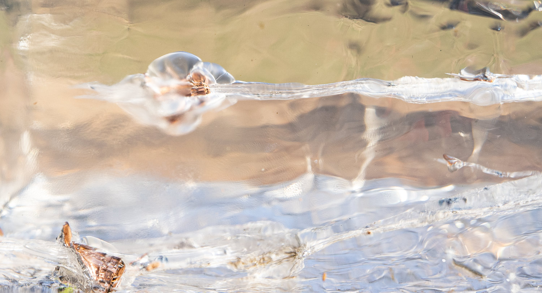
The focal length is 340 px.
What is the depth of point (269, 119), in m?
0.07
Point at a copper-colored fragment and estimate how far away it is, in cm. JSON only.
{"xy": [96, 262], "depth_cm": 6.7}
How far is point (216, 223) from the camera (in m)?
0.07
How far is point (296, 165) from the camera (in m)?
0.07
